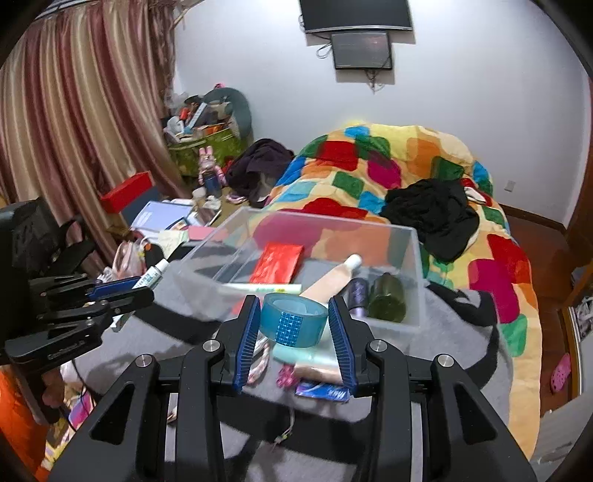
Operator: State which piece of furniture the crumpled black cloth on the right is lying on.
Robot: The black cloth is lying on the bed.
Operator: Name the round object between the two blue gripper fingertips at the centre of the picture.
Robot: A roll of blue tape
Operator: What distance separates the beige tube near <330, 278> from the camera, in centimetres? Answer in JSON.
Robot: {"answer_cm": 29.1}
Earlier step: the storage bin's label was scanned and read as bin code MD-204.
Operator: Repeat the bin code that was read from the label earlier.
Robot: The bin code was MD-204.
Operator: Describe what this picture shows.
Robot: A gripper with blue fingertips holds a roll of tape in front of a clear plastic bin of small items, in a bedroom with a colourful bed, striped curtains and a cluttered desk.
